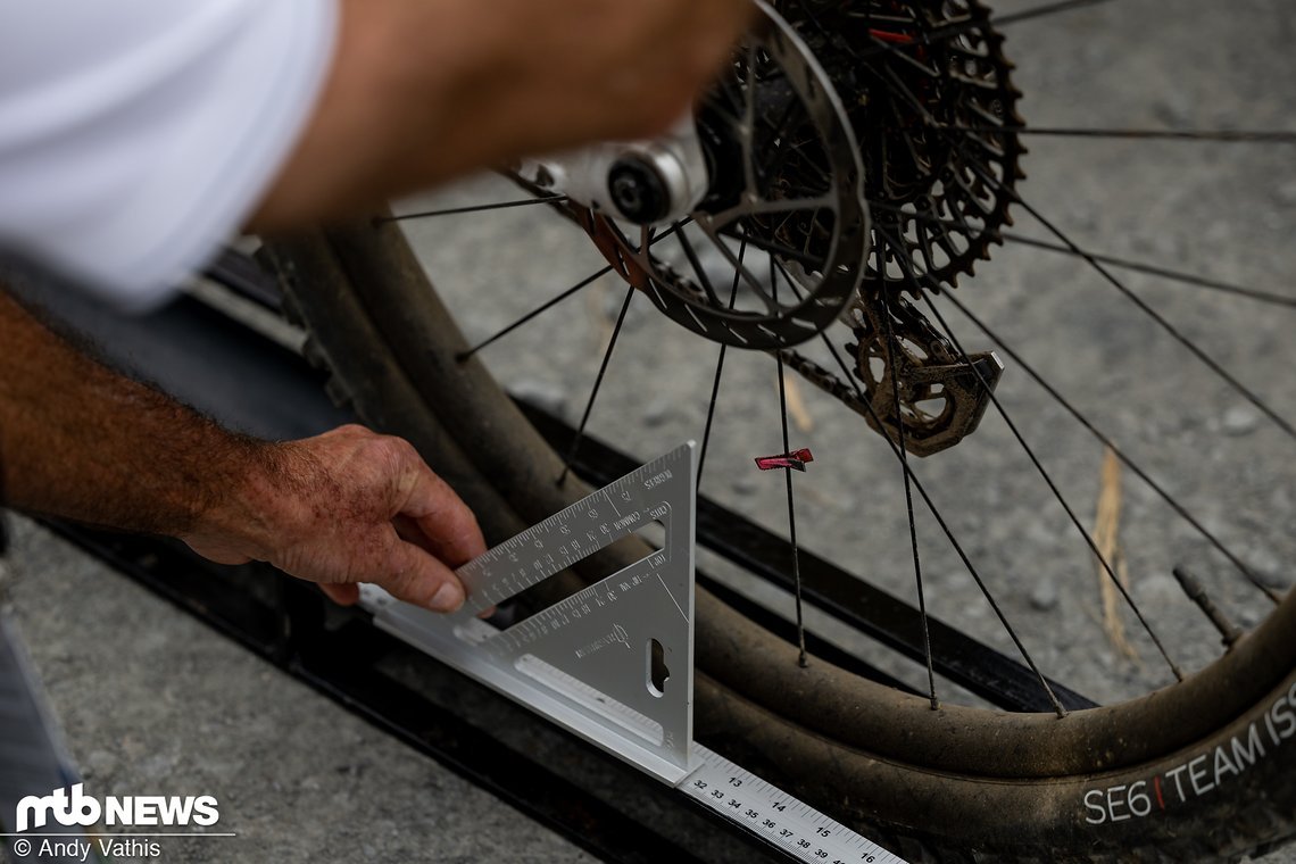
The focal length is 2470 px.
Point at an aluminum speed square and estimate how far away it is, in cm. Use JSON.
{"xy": [591, 629], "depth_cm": 134.1}
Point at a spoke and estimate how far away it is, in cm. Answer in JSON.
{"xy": [905, 470], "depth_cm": 128.7}
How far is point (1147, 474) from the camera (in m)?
1.71
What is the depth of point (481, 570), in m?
1.38
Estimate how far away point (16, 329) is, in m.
1.20
